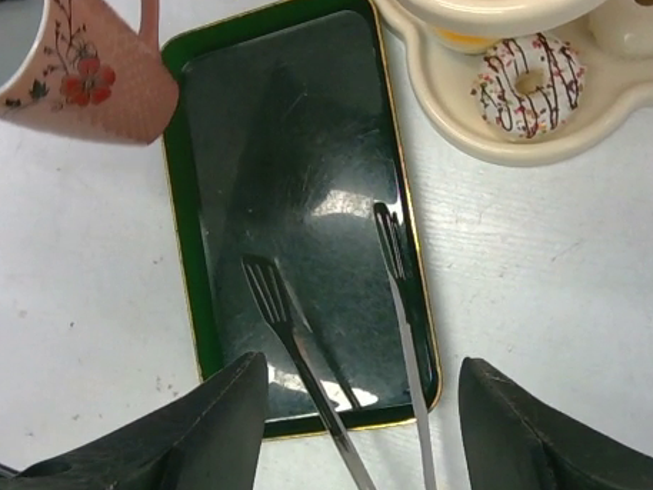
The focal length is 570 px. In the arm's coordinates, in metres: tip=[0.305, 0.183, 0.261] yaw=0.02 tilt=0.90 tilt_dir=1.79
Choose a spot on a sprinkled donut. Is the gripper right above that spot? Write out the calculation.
Sprinkled donut: pixel (529, 85)
Spot straight below the gripper: (458, 327)
Error right in the image ≈ 0.048 m
Error up in the image ≈ 0.157 m
Image right, in the arm's axes = (cos(yaw), sin(yaw)) = (cos(0.02), sin(0.02)) = (1.000, 0.020)
Image up, in the arm's axes = (-sin(yaw), cos(yaw)) = (-0.020, 1.000)
Move = error right × image right + error up × image up = 0.048 × (1.000, 0.020) + 0.157 × (-0.020, 1.000) = (0.045, 0.158) m
Target = tip + move = (0.305, 0.183) + (0.045, 0.158) = (0.350, 0.341) m
Distance to move = √(0.045² + 0.158²) = 0.164 m
Lined up (within 0.02 m)? 0.164 ≥ 0.02, so no
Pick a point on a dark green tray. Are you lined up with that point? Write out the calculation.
Dark green tray: pixel (282, 147)
Spot straight below the gripper: (458, 327)
Error right in the image ≈ -0.133 m
Error up in the image ≈ 0.135 m
Image right, in the arm's axes = (cos(yaw), sin(yaw)) = (cos(0.02), sin(0.02)) = (1.000, 0.020)
Image up, in the arm's axes = (-sin(yaw), cos(yaw)) = (-0.020, 1.000)
Move = error right × image right + error up × image up = -0.133 × (1.000, 0.020) + 0.135 × (-0.020, 1.000) = (-0.136, 0.132) m
Target = tip + move = (0.305, 0.183) + (-0.136, 0.132) = (0.169, 0.315) m
Distance to move = √((-0.136)² + 0.132²) = 0.190 m
Lined up (within 0.02 m)? 0.190 ≥ 0.02, so no
